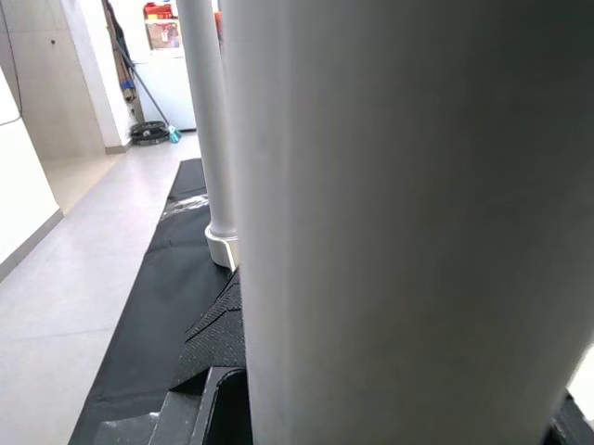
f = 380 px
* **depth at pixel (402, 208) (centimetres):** 4.7
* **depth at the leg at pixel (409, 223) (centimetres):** 4.8
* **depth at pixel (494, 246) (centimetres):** 4.7
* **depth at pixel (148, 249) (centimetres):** 44.3
